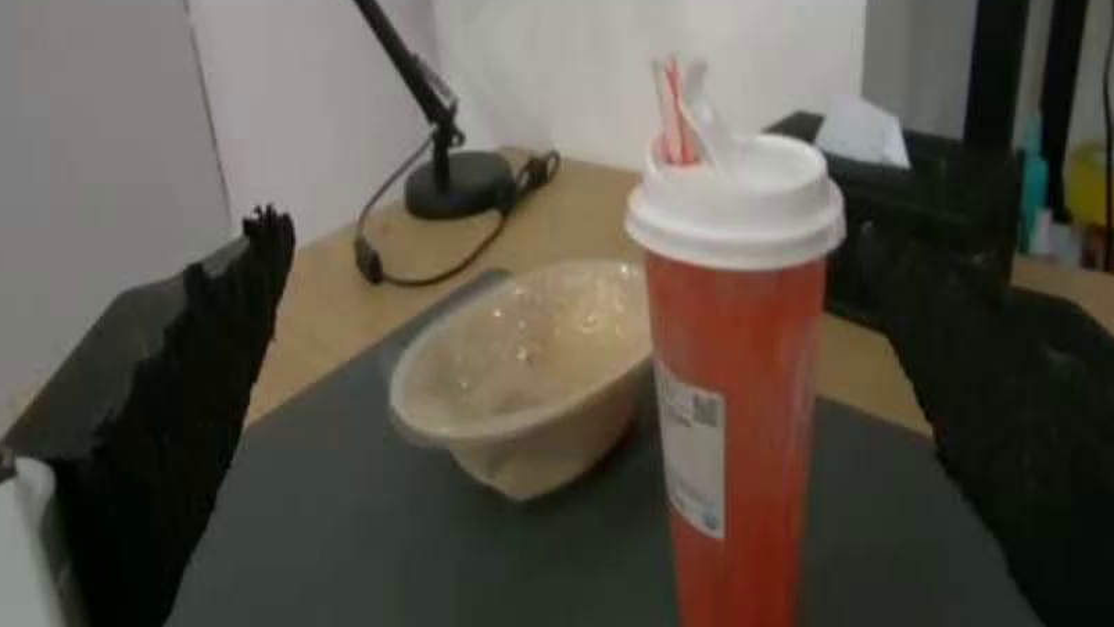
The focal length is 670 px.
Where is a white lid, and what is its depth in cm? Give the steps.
Position in the image: (767, 212)
Edges: (629, 202), (842, 202)
Size in the image = 842 − 629 = 213 px
True size ≈ 8.4 cm
Distance from the camera = focal length × true size / size in the image = 670 × 8.4 / 213 = 26.4 cm
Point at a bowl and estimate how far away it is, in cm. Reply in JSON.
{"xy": [523, 382], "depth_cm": 49.7}
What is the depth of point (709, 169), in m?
0.288
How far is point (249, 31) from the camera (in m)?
1.100
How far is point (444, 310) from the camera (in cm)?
64.6
